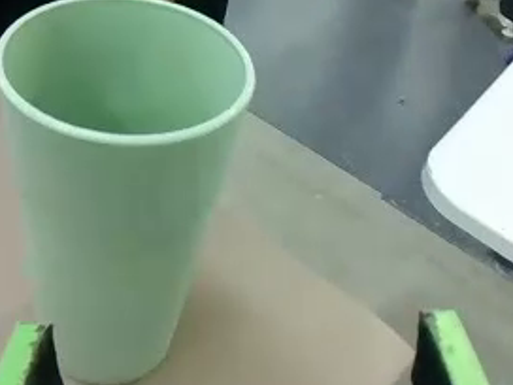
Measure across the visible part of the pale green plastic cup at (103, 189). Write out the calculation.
Real size ≈ 7.2 cm
Opposite edges: (21, 202), (226, 171)
Size in the image = sqrt((226 - 21)^2 + (202 - 171)^2) = 207 px
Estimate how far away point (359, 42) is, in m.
2.357
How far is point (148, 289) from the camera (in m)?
0.248
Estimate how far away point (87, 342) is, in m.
0.270
